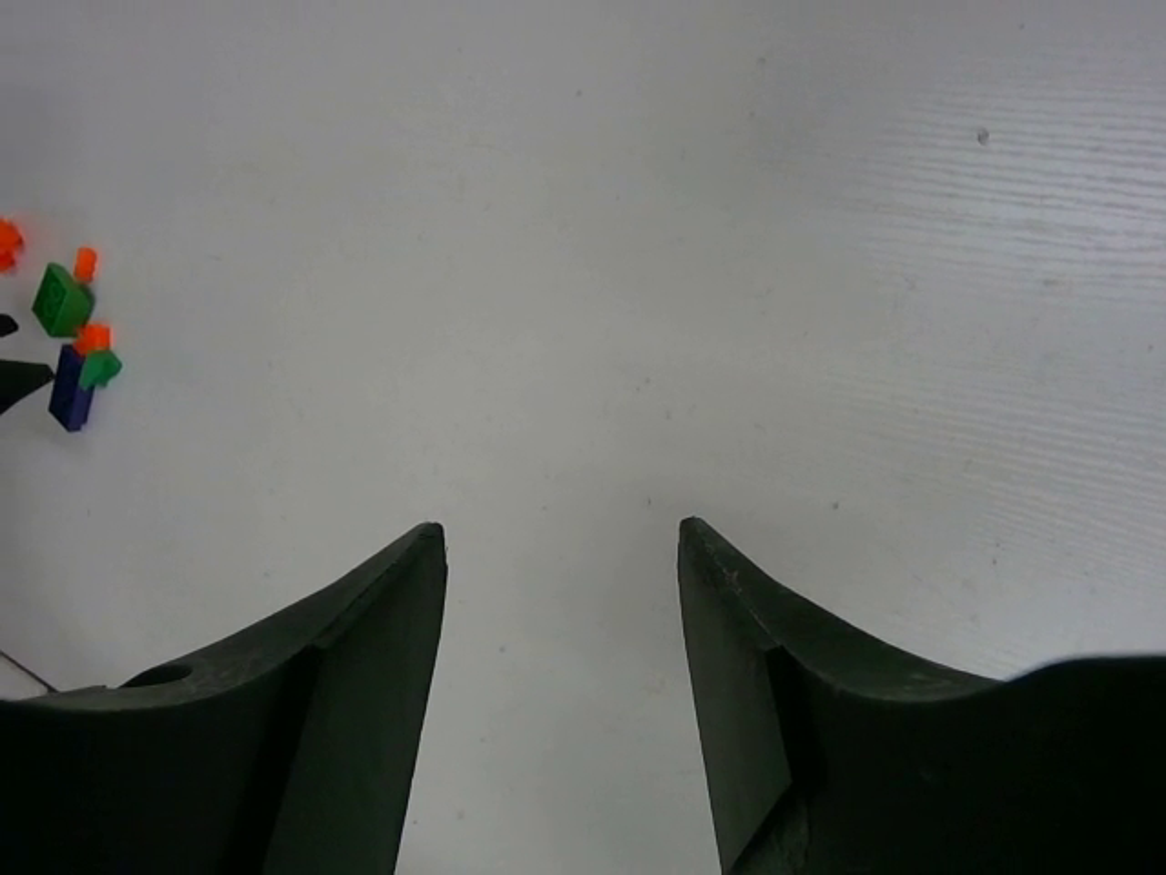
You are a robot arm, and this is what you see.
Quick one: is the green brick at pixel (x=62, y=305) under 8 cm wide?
yes

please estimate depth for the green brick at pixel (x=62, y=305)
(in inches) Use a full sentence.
The distance between the lens and the green brick at pixel (x=62, y=305) is 20.9 in.

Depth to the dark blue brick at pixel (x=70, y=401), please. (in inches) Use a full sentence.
The dark blue brick at pixel (x=70, y=401) sits 22.0 in from the camera.

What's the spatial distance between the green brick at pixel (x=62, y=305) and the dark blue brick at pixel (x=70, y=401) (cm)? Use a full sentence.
Going straight from the green brick at pixel (x=62, y=305) to the dark blue brick at pixel (x=70, y=401) covers 7.7 cm.

